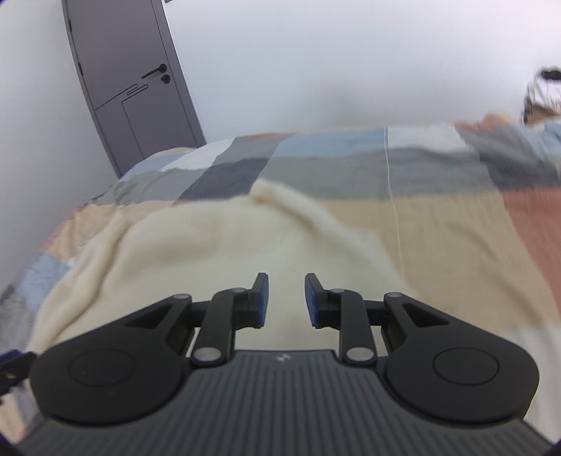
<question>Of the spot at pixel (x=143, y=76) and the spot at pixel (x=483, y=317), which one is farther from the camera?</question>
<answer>spot at pixel (x=143, y=76)</answer>
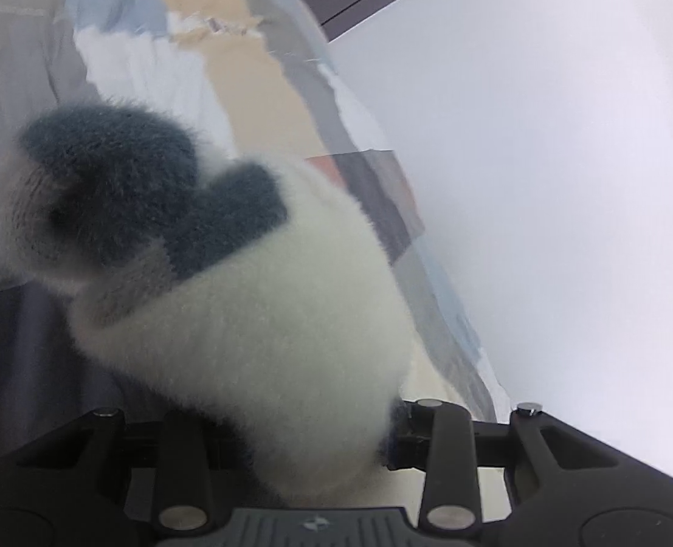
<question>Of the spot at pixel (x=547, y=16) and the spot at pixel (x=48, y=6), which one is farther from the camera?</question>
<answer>spot at pixel (x=547, y=16)</answer>
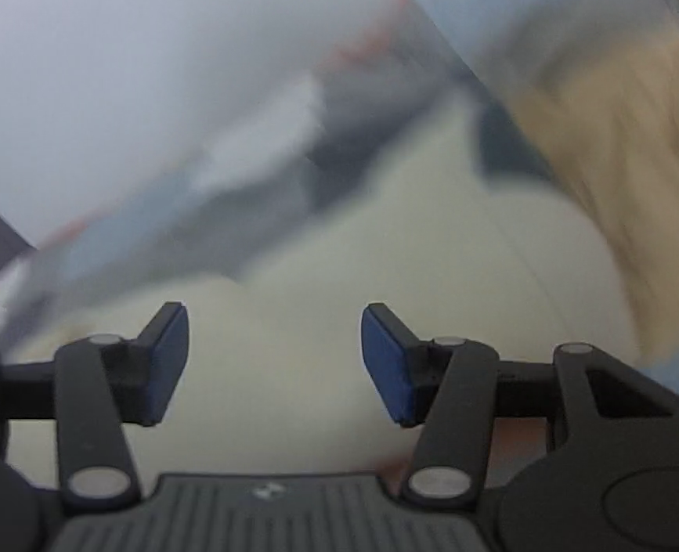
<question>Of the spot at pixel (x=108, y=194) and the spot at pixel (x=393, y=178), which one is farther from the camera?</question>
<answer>spot at pixel (x=108, y=194)</answer>
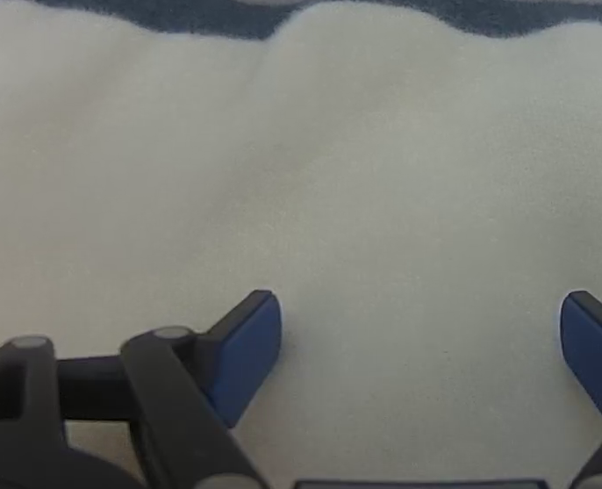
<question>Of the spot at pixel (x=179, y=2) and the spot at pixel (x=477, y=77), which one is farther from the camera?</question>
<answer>spot at pixel (x=179, y=2)</answer>
